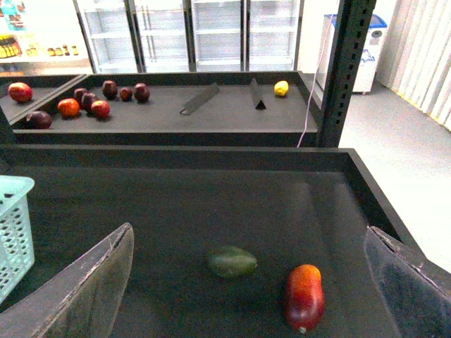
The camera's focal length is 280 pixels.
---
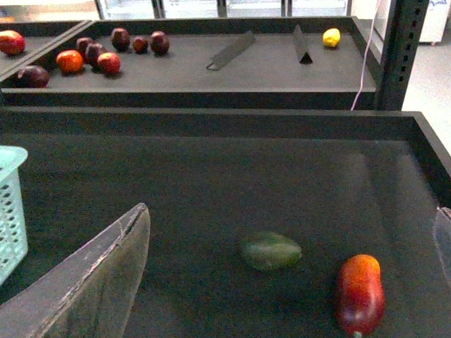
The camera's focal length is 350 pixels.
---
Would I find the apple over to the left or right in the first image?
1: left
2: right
1

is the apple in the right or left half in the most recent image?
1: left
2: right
1

